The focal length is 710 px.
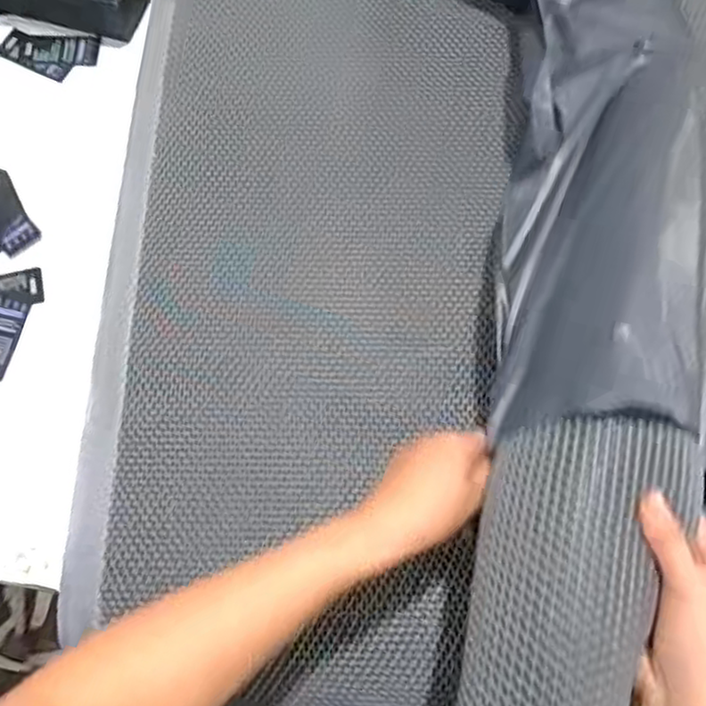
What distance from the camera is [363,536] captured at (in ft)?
1.426

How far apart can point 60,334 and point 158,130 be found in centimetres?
21.6

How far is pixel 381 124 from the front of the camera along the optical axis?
0.714m

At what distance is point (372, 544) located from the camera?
0.435 m

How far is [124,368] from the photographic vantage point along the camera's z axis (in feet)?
1.962

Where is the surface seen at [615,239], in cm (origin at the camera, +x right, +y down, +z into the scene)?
(18.9, -8.3, 51.8)

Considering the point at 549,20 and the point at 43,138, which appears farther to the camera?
the point at 43,138

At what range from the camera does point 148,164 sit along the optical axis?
66.6 centimetres

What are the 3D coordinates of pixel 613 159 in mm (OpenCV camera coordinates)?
(207, -155, 569)

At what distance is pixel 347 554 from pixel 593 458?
0.522ft

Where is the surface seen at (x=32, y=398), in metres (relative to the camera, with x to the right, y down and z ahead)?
(-0.297, 0.041, 0.648)

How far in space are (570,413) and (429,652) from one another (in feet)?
0.736

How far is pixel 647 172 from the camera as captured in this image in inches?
21.86

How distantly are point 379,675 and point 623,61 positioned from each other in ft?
1.772

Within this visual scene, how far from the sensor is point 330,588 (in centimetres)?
42.9

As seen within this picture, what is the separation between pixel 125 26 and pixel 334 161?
0.329m

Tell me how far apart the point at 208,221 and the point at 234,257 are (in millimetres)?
44

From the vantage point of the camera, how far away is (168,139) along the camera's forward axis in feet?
2.211

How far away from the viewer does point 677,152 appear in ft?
1.843

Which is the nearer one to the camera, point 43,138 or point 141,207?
point 141,207
